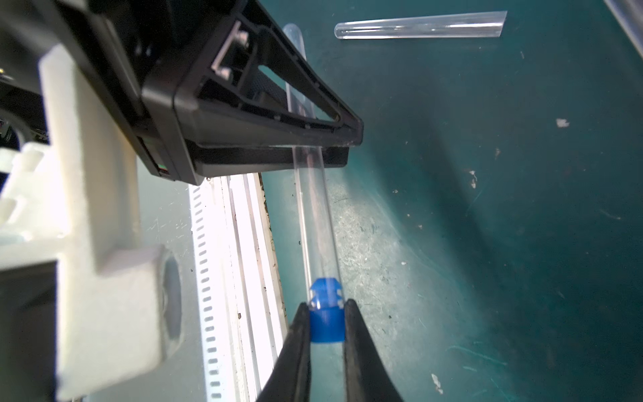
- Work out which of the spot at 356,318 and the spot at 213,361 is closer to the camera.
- The closer one is the spot at 356,318.
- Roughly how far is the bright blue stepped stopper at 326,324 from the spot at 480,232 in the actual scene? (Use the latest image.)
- ~138mm
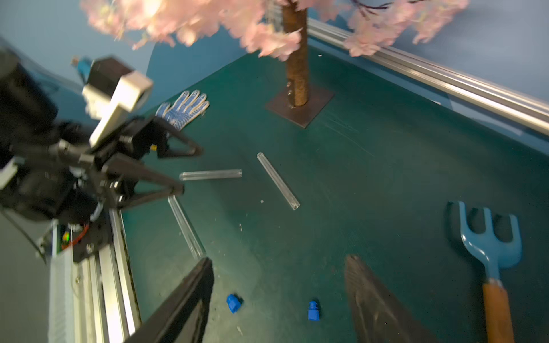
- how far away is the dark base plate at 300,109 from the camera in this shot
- It's roughly 522mm from the lens.
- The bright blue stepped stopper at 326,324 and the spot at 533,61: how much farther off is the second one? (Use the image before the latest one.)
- 76mm.
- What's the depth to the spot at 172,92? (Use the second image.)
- Approximately 673mm.
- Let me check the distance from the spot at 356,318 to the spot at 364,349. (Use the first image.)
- Looks like 13mm.
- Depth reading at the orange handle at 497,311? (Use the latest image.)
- The orange handle at 497,311 sits about 244mm away.
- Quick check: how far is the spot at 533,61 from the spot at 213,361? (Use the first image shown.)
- Looks like 416mm.
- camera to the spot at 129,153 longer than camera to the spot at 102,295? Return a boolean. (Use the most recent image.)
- false
